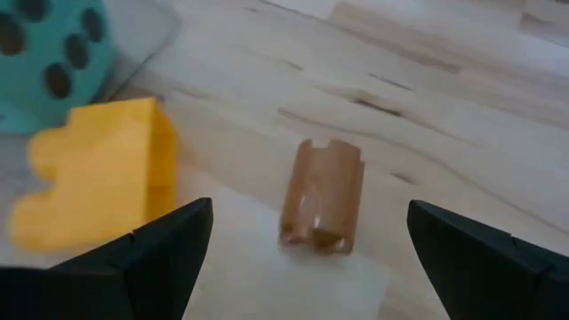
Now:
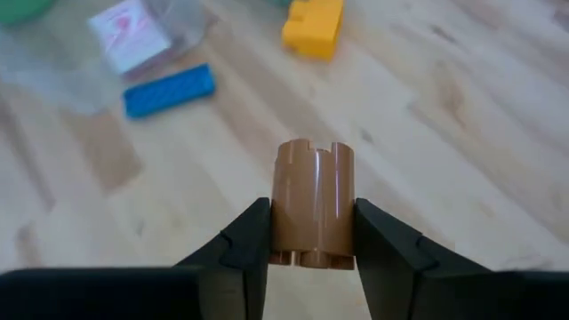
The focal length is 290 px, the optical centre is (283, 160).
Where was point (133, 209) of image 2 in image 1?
out of view
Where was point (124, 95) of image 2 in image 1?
out of view
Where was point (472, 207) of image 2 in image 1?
out of view
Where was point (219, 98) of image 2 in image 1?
out of view
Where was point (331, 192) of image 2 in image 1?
out of view
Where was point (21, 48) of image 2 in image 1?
out of view
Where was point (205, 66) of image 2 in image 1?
out of view
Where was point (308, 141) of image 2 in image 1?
moved
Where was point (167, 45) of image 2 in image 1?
out of view
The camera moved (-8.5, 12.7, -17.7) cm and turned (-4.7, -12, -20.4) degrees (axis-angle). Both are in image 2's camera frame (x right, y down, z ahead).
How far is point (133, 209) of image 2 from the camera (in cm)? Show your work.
In image 1: out of view, so can't triangulate
Depth by eye: about 27.8 cm
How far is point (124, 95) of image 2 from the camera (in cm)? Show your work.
In image 1: out of view, so can't triangulate
Depth by eye: about 31.2 cm
